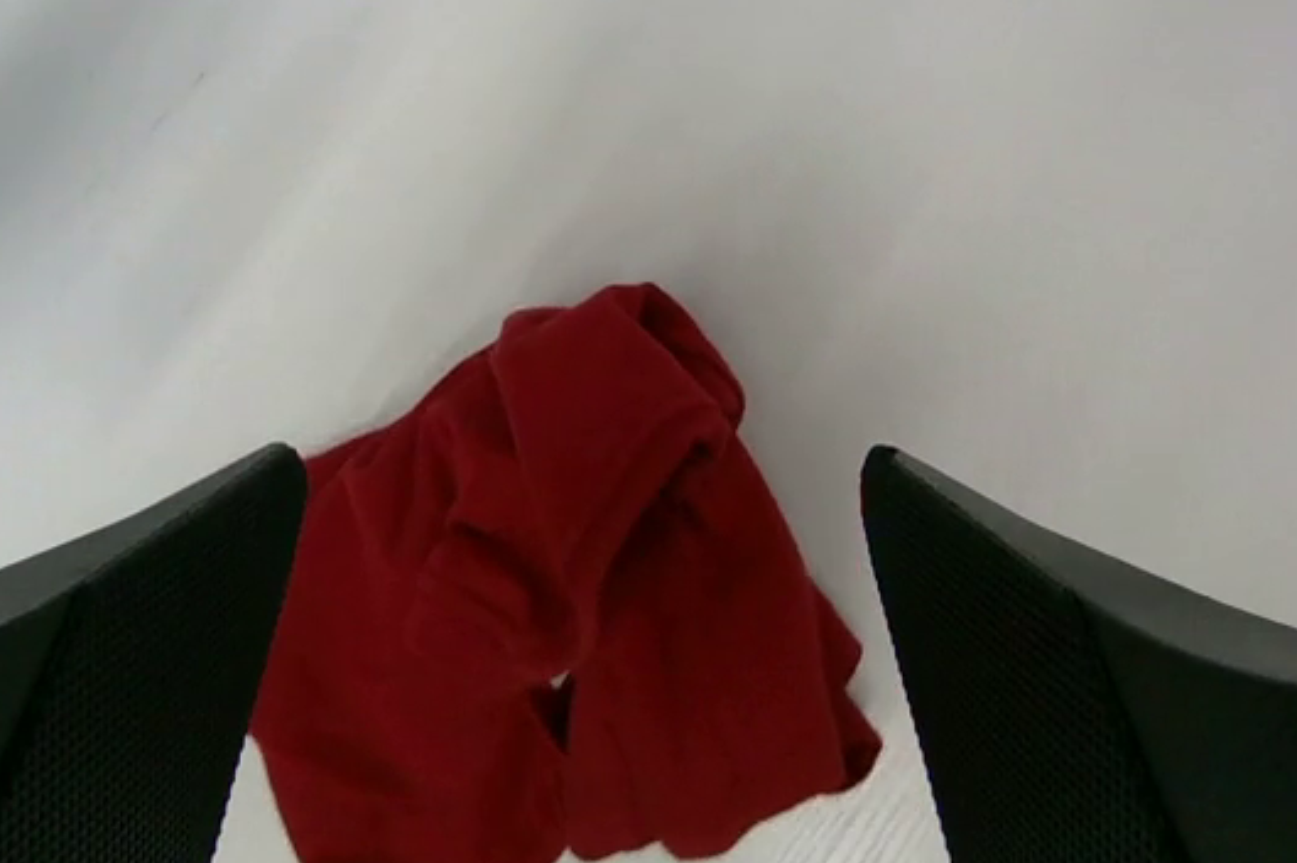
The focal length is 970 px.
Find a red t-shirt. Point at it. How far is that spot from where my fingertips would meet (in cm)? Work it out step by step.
Where the fingertips would meet: at (581, 443), depth ≈ 14.9 cm
Red t-shirt: at (570, 611), depth ≈ 29.0 cm
Forward = object depth − fingertip depth = 29.0 − 14.9 = 14.1 cm
Right of the fingertips ≈ -0.5 cm
Down from the fingertips ≈ 6.7 cm
Distance = √(forward² + right² + down²) = √(14.1² + (-0.5)² + 6.7²) = 15.6 cm
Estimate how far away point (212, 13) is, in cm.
45.2
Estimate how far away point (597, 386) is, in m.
0.292
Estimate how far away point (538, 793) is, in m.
0.357
